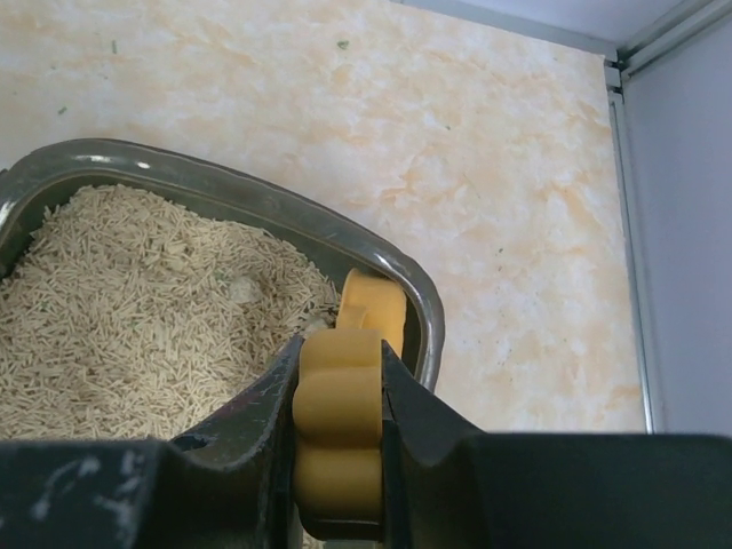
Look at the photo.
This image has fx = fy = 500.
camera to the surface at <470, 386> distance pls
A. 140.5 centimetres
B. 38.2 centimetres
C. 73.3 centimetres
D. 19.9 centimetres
B. 38.2 centimetres
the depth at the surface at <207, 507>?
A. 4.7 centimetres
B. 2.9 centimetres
A. 4.7 centimetres
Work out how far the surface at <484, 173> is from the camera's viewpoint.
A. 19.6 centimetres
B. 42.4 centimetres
B. 42.4 centimetres
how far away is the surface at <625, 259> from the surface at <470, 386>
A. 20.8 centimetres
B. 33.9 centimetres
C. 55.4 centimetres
A. 20.8 centimetres
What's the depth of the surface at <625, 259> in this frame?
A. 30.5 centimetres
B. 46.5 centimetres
B. 46.5 centimetres
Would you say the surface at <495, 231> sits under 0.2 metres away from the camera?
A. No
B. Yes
A. No
